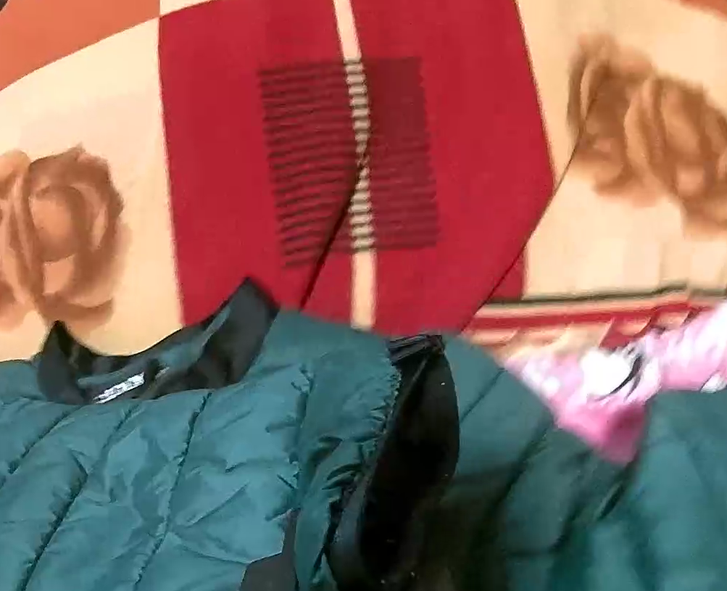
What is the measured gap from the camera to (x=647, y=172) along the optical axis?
0.972 ft

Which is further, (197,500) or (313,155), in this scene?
(313,155)

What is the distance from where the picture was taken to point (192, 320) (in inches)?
10.83

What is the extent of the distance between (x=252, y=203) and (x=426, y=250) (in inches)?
4.44

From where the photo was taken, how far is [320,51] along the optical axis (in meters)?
0.27

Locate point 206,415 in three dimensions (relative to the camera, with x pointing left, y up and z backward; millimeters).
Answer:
(73, -54, -194)

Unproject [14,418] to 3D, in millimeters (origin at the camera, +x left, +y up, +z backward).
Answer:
(218, -62, -209)

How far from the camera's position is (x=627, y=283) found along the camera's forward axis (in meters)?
0.29

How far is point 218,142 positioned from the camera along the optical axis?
0.27 metres

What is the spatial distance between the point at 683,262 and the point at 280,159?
299mm

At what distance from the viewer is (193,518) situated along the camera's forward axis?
0.14 metres

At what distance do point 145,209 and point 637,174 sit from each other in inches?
14.09

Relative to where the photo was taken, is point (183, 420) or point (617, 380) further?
point (617, 380)

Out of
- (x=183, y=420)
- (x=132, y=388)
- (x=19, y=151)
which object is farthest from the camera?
(x=19, y=151)

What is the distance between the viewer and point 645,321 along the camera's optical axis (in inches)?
11.03

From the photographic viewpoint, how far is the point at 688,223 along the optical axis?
28.7 centimetres

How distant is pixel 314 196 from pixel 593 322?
0.666 ft
